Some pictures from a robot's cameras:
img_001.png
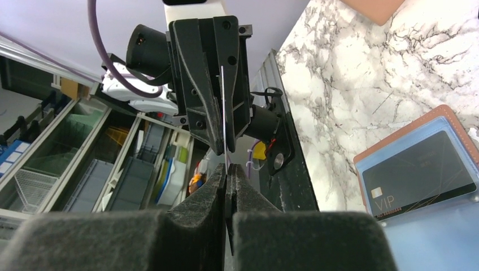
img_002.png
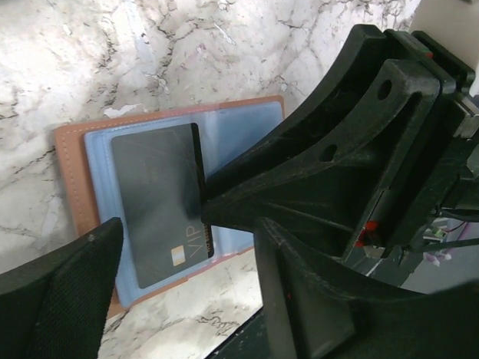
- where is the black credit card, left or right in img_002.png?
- Left.
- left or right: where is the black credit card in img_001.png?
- Right.
